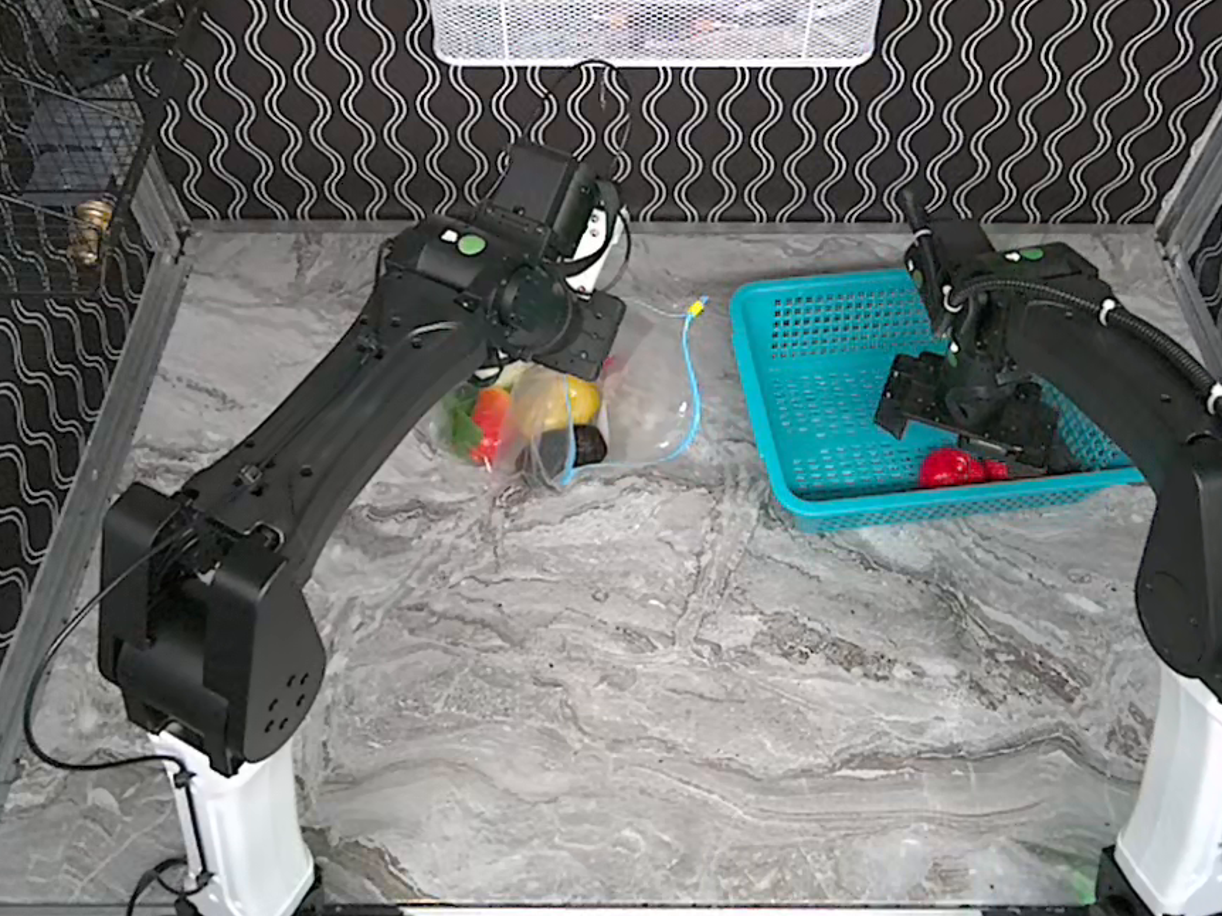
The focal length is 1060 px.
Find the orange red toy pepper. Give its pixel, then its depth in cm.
(494, 423), 98.4 cm
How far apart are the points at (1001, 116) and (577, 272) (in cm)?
64.6
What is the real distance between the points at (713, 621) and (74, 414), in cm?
68.3
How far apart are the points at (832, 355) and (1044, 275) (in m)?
0.402
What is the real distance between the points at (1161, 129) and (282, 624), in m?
1.071
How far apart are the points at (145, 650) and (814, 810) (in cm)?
55.5
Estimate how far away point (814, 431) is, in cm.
106.0
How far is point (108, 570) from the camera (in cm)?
48.9
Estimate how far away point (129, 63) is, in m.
0.930
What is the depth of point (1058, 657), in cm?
91.6
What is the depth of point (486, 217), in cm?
67.0
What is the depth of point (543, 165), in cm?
66.7
